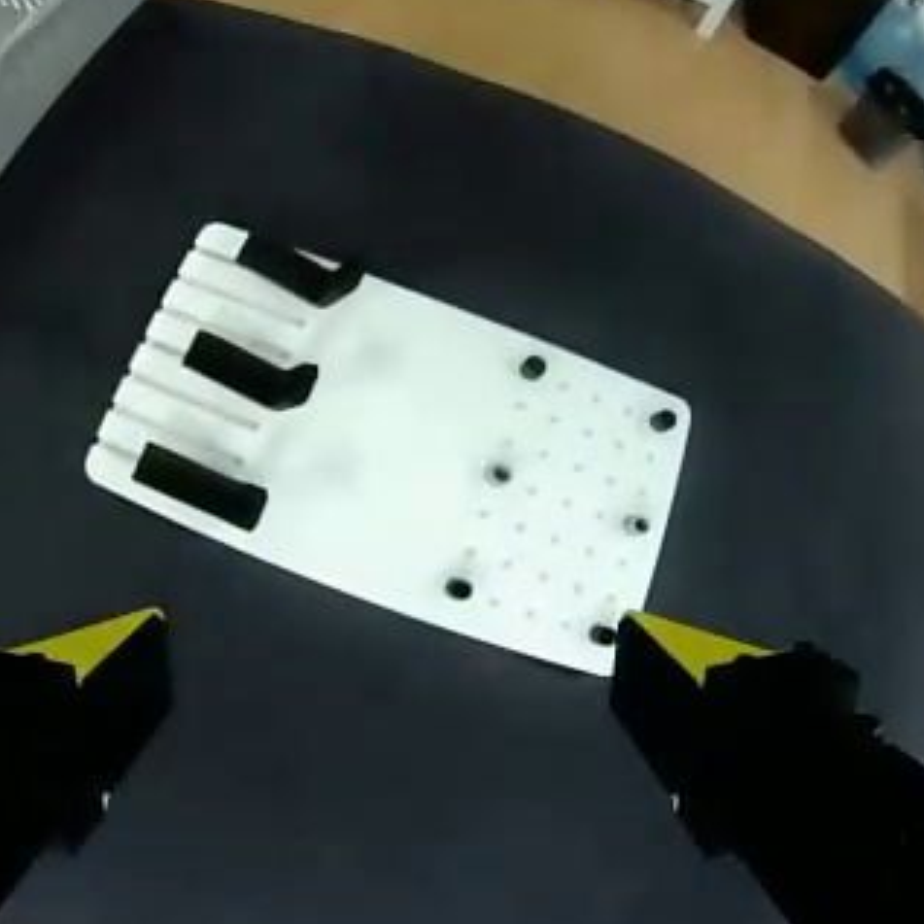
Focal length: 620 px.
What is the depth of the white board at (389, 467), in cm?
32.2
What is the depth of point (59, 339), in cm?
30.7
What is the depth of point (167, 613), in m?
0.279
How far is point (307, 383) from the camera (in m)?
0.271
